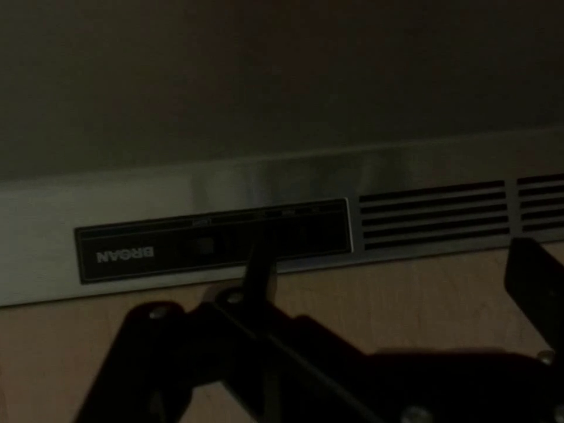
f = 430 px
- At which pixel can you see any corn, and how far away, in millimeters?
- Not visible.
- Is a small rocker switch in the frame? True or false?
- True.
